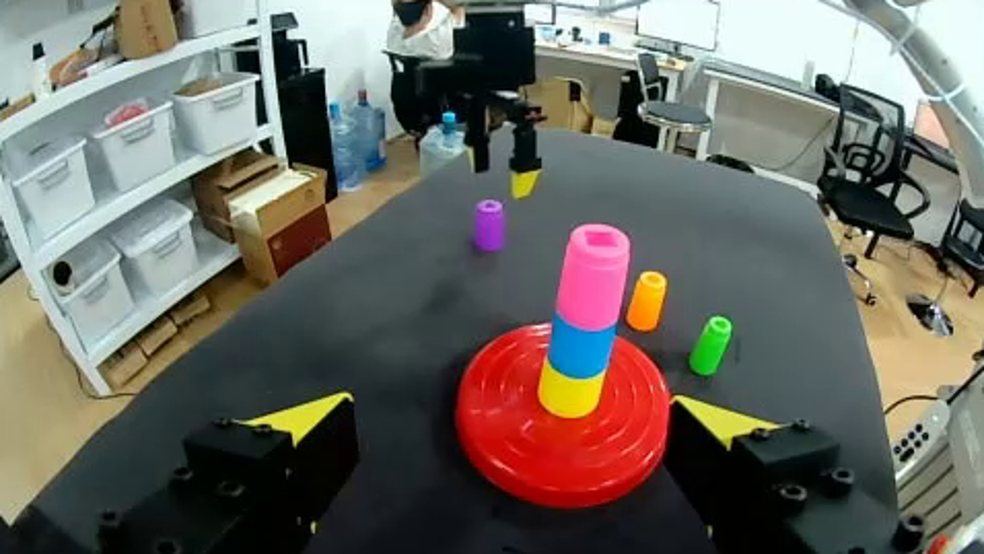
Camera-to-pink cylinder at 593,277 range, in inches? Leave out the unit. 9.7
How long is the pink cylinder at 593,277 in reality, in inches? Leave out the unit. 2.5
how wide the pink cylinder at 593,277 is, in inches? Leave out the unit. 1.5
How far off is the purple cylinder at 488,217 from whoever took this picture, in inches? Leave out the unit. 20.2
